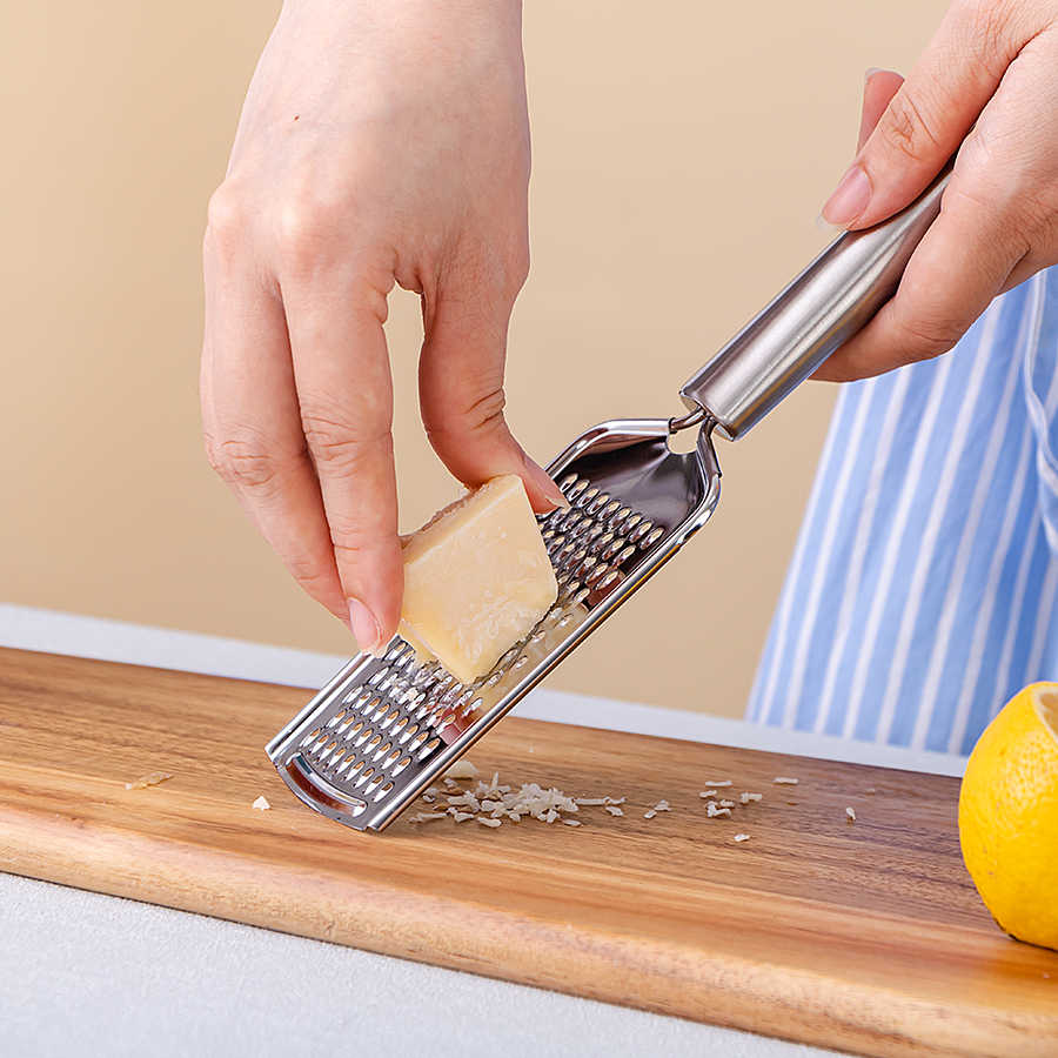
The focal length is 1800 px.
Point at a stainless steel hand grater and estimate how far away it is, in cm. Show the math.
Pixel: (591, 541)
Edges: (319, 809), (944, 183)
Apparent size = sqrt((944 - 319)^2 + (809 - 183)^2) = 885 px
Real size: about 20.7 cm
Depth = focal length * real size / apparent size = 1800 * 20.7 / 885 = 42.1 cm
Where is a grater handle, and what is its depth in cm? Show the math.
Pixel: (811, 319)
Edges: (708, 413), (952, 163)
Apparent size = sqrt((952 - 708)^2 + (413 - 163)^2) = 349 px
Real size: about 8.1 cm
Depth = focal length * real size / apparent size = 1800 * 8.1 / 349 = 41.8 cm
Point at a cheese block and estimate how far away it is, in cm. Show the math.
Pixel: (476, 580)
Edges: (446, 667), (511, 474)
Apparent size = sqrt((511 - 446)^2 + (667 - 474)^2) = 204 px
Real size: about 4.5 cm
Depth = focal length * real size / apparent size = 1800 * 4.5 / 204 = 39.7 cm
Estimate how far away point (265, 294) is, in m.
0.369
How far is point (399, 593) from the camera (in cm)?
39.0
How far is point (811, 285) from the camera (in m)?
0.421
